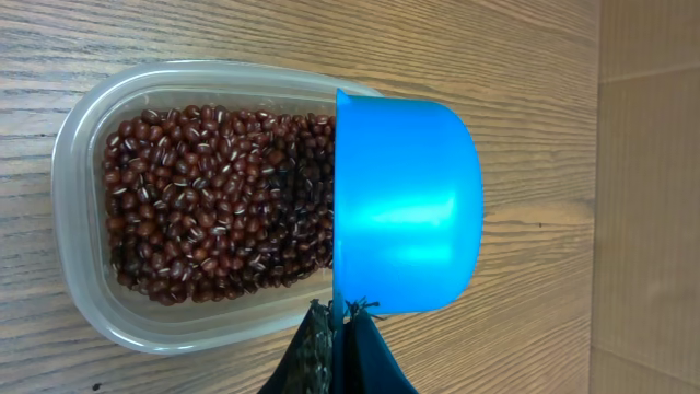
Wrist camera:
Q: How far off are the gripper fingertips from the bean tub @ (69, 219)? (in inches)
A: 4.0 in
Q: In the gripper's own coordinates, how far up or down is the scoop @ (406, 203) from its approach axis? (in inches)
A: up 1.1 in
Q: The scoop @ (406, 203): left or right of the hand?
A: right
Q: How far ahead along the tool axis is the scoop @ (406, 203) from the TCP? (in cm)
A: 1.6 cm
